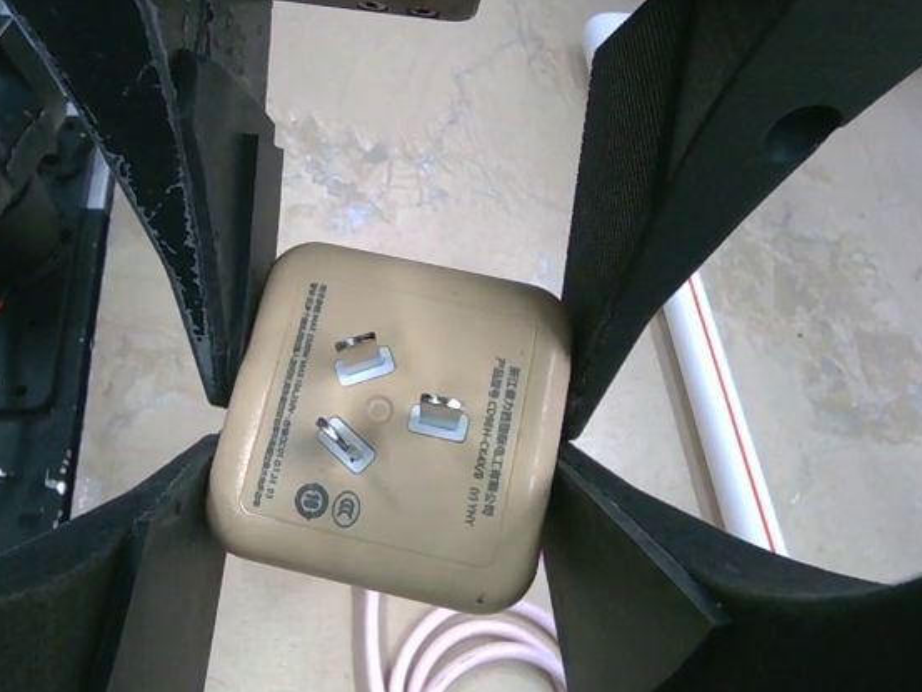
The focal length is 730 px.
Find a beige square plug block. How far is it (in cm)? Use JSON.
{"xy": [389, 451], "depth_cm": 12.1}
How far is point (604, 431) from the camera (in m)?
0.396
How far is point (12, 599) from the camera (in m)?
0.061
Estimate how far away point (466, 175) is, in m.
0.474
